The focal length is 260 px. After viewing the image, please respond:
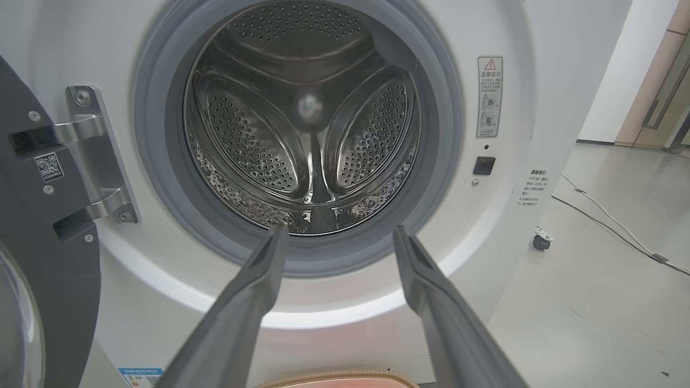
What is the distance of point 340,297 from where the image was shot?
14.17 inches

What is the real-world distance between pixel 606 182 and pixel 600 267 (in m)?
1.21

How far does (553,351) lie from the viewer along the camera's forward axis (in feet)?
1.98

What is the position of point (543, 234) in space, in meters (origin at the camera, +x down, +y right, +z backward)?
(0.096, 0.736, -0.963)

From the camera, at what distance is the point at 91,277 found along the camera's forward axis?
227 millimetres

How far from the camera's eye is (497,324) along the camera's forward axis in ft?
2.15

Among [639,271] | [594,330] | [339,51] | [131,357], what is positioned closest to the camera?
[131,357]

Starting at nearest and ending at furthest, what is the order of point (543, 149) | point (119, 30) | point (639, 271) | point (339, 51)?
point (119, 30), point (543, 149), point (339, 51), point (639, 271)

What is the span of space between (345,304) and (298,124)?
0.40 m

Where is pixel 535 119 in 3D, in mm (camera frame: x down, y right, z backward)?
(-88, 187, -254)

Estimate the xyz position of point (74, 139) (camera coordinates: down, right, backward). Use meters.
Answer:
(-0.056, -0.221, -0.203)

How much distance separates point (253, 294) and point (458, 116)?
25.7 cm

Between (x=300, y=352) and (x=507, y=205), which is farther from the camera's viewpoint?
(x=300, y=352)

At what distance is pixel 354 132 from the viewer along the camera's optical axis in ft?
1.93

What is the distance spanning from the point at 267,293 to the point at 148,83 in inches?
9.37

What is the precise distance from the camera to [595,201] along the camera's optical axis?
4.589ft

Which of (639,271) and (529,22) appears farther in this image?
(639,271)

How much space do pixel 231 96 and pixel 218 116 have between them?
0.171ft

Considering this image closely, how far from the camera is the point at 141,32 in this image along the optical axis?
0.655 feet

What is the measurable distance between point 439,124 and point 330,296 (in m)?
0.25

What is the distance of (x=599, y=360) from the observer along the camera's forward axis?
22.97 inches

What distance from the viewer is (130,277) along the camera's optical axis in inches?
11.24

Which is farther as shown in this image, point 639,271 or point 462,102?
point 639,271
